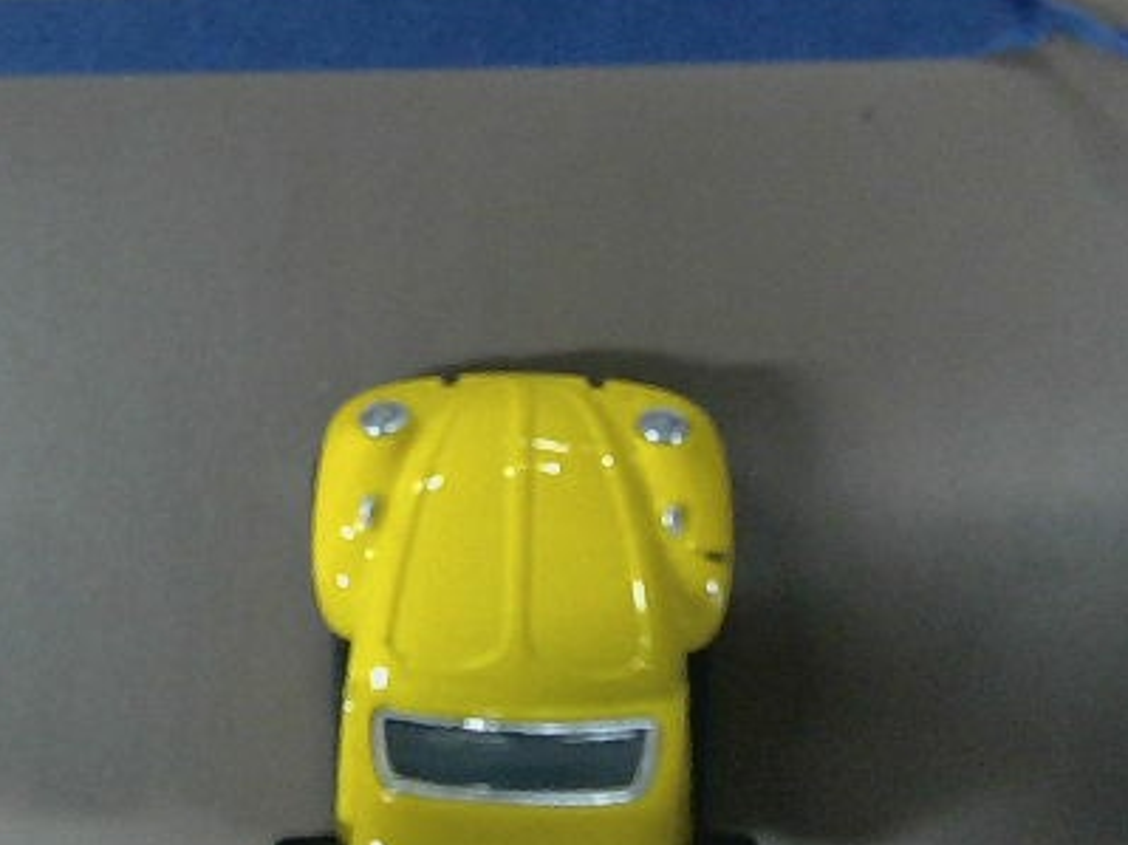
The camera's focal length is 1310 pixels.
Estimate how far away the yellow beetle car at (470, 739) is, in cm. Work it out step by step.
Actual span ≈ 3.8 cm
Edge pixels: (340, 739), (691, 739)
Span in pixels = 691 - 340 = 351 px
Distance = focal length · actual span / span in pixels = 1310 · 3.8 / 351 = 14.2 cm
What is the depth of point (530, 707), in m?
0.138
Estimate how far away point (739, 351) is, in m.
0.167
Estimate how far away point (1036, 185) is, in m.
0.162
